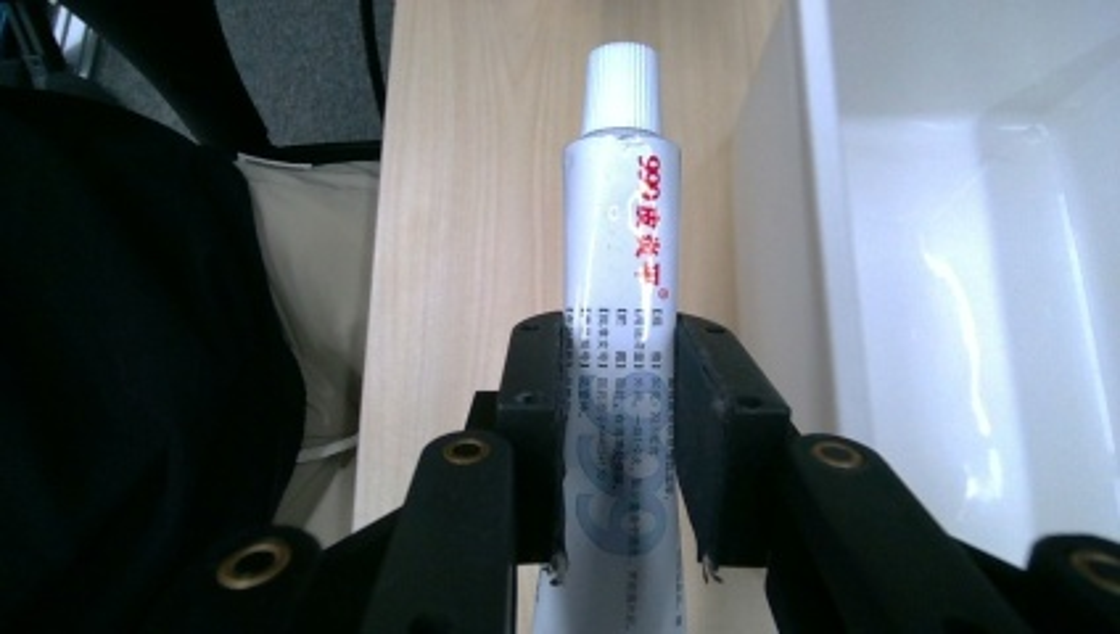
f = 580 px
Give me the signed offset of the white lid from the camera along each of the axes x right, y down, z forward, in centimeters.
Answer: (1.2, -4.1, 11.1)
Tell me the x, y and z of the white tube as seen from the camera, in centimeters, with x right, y down, z forward.
Answer: (0.9, 4.5, 9.3)
